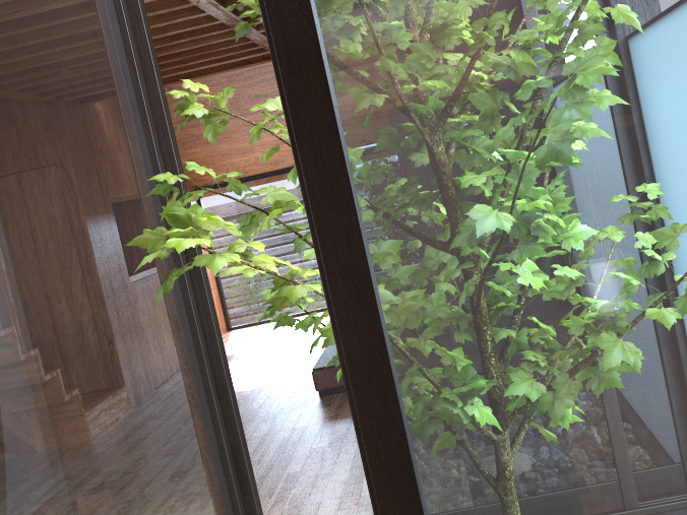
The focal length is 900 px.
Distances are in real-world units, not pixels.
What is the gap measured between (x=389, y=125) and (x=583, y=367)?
1.05 feet

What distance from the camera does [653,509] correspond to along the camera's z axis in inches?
36.8

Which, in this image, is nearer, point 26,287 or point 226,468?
point 26,287

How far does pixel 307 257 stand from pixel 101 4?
138 cm

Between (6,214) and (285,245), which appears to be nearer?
(6,214)

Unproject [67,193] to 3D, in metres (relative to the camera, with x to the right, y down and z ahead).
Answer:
(-0.70, -0.16, 2.31)

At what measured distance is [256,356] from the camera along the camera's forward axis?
771 centimetres

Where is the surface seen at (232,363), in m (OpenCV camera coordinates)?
(-0.93, 0.88, 7.63)

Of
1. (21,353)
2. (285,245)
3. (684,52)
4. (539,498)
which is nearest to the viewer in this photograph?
(684,52)

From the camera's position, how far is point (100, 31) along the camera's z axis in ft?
9.13

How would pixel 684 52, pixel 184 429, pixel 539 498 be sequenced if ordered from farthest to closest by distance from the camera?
pixel 184 429, pixel 539 498, pixel 684 52

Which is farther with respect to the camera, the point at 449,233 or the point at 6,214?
the point at 6,214

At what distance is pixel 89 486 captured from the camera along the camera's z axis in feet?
6.91

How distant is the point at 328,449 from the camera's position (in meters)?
4.52

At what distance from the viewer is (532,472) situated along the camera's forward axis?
94cm

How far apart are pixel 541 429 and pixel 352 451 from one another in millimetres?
3545

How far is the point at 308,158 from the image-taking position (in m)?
0.92

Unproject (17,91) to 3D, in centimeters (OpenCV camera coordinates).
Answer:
(-77, -39, 215)

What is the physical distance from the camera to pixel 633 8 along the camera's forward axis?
0.88 meters

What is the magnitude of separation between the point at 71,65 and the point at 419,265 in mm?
1856

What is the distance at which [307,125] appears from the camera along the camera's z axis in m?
0.91

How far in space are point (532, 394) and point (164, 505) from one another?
1807 mm

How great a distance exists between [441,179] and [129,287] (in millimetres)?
1822
